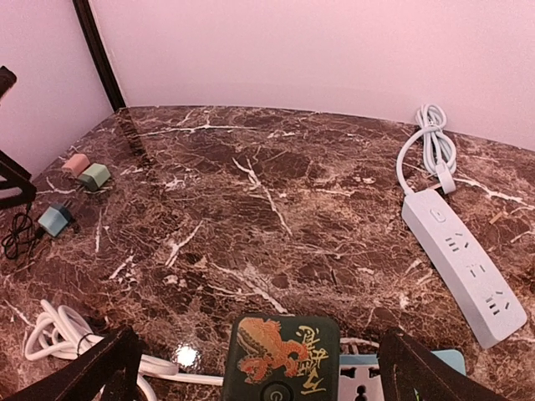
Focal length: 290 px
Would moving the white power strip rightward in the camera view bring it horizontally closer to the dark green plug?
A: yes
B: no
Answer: B
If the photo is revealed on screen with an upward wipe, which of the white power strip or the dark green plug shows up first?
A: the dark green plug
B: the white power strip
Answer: B
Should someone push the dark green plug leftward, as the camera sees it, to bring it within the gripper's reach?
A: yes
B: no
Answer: B
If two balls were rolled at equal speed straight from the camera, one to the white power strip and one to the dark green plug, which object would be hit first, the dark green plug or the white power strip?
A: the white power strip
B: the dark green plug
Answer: A
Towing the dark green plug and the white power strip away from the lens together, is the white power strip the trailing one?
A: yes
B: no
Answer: A
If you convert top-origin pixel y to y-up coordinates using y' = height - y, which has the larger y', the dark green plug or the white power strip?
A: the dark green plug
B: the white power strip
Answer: A
